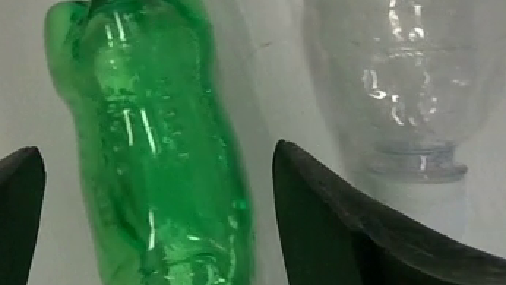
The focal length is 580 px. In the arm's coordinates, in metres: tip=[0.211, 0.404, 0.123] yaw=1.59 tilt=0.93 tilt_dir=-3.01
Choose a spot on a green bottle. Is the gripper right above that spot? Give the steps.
Green bottle: pixel (158, 179)
Where the gripper would land: (185, 143)
Error right in the picture ≈ -0.009 m
Error up in the picture ≈ -0.011 m
Picture right, in the arm's axes = (cos(yaw), sin(yaw)) = (cos(1.59), sin(1.59)) = (-0.019, 1.000)
Picture up, in the arm's axes = (-sin(yaw), cos(yaw)) = (-1.000, -0.019)
Move = error right × picture right + error up × picture up = -0.009 × (-0.019, 1.000) + (-0.011) × (-1.000, -0.019) = (0.011, -0.009) m
Goal = tip + move = (0.211, 0.404) + (0.011, -0.009) = (0.222, 0.395) m
Length of the move = √(0.011² + (-0.009)²) = 0.014 m
Lined up (within 0.02 m)? 0.014 < 0.02, so yes
